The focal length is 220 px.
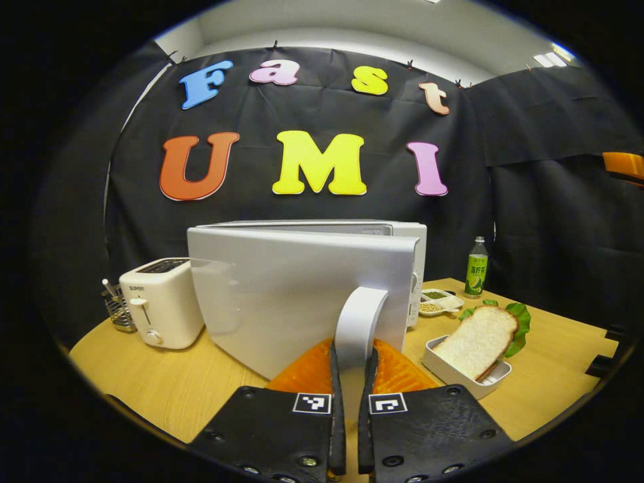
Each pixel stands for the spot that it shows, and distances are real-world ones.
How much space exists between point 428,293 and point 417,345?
0.800ft

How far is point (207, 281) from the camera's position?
0.784ft

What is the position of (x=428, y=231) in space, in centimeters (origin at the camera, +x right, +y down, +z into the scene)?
(42.1, -4.6, 77.9)

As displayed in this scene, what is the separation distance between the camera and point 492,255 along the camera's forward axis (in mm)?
828

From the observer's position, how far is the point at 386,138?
2.453ft

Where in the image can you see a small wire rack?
[118, 313]

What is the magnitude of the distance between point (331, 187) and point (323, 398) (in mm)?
728

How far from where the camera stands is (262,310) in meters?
0.18

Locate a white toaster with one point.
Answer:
(159, 302)

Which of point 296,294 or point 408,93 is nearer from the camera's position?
point 296,294

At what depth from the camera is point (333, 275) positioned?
5.42 inches

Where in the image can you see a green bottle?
(476, 267)

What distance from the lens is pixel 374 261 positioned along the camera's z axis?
0.407ft

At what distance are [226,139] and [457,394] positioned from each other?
0.87 meters

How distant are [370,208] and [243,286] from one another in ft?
2.09

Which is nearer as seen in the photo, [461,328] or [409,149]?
[461,328]

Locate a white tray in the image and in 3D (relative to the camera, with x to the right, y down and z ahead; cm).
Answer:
(448,367), at (16.2, 19.6, 20.4)

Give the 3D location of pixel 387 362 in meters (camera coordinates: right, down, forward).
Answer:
(0.032, 0.072, 0.092)

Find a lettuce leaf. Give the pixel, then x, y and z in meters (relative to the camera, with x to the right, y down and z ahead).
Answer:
(518,326), at (0.270, 0.139, 0.182)

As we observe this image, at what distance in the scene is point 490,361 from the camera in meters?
0.17

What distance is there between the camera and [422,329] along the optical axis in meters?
0.37

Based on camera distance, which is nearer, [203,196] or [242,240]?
[242,240]
